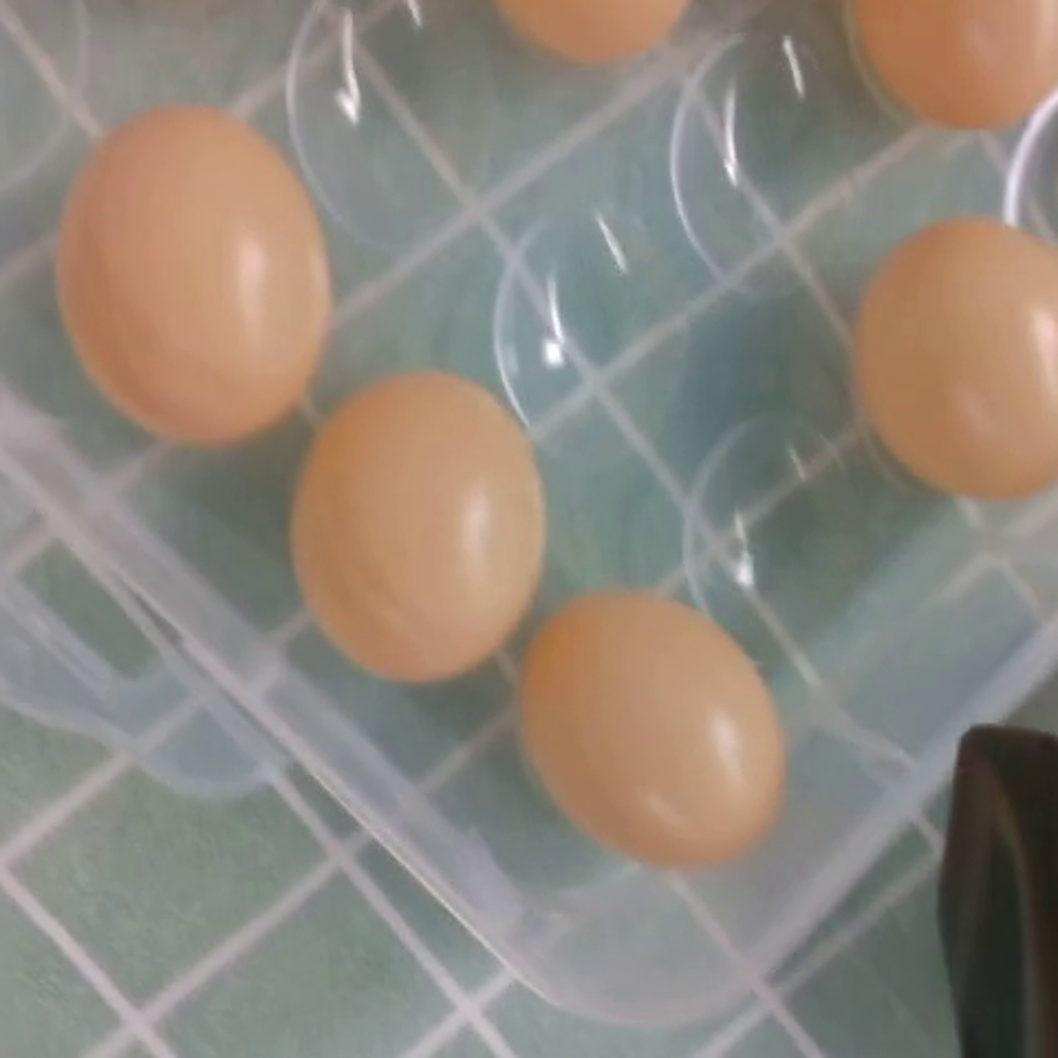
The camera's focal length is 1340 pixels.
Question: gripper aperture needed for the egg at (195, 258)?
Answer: I'd say 4.2 cm.

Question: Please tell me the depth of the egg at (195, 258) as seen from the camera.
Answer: I'd say 20.6 cm.

